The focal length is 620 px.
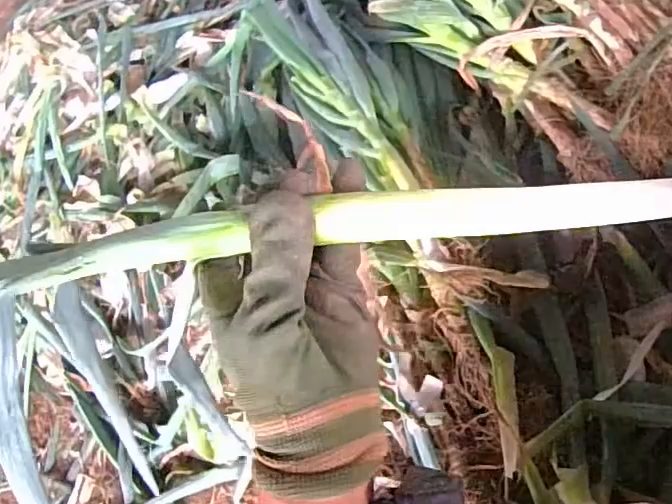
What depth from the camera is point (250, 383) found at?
0.261 m

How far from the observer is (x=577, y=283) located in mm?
713

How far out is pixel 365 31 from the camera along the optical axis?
3.405 ft

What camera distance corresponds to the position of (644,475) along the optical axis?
0.576 metres
